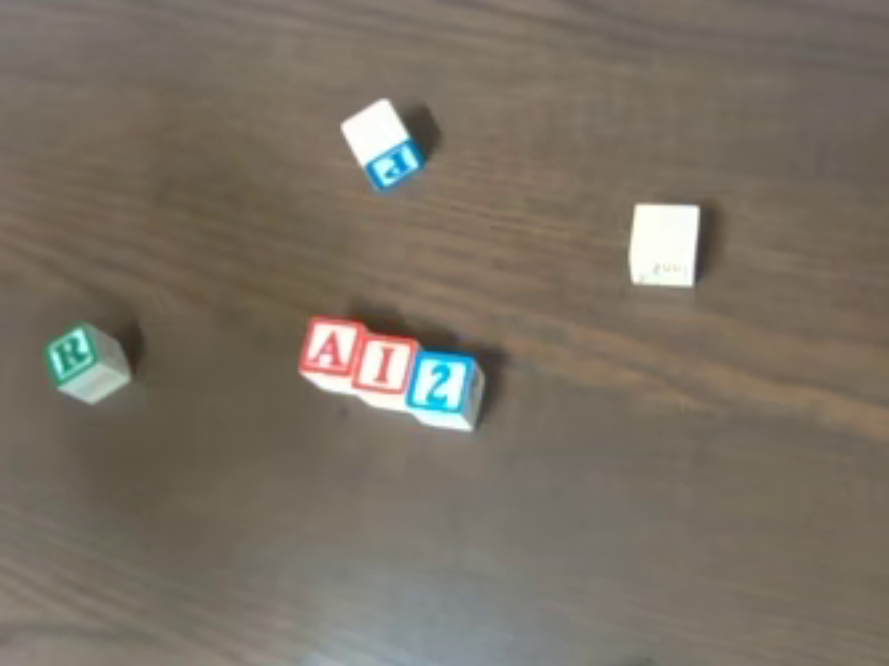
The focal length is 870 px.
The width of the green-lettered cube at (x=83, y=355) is 1.5 inches.
